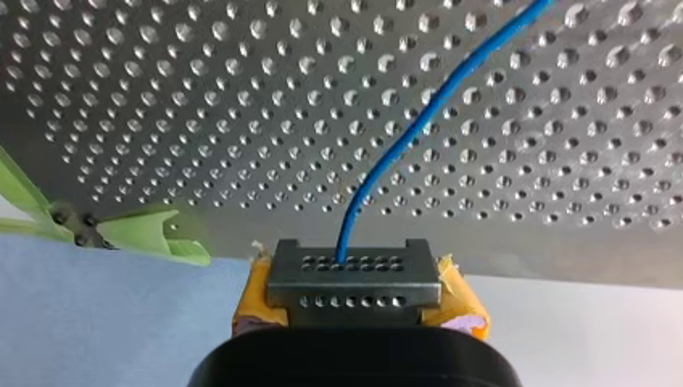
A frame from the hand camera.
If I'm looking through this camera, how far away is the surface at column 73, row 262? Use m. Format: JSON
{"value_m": 0.477}
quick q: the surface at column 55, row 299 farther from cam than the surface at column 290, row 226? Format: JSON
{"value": true}
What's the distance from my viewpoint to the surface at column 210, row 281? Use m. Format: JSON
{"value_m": 0.483}
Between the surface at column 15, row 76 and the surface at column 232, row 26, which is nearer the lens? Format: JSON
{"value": "surface at column 232, row 26"}
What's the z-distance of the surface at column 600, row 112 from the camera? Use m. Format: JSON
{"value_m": 0.233}
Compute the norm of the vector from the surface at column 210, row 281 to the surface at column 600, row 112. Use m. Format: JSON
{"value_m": 0.377}
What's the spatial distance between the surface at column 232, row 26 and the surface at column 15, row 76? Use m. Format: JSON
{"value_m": 0.153}
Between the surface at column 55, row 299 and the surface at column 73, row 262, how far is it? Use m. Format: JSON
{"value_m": 0.073}
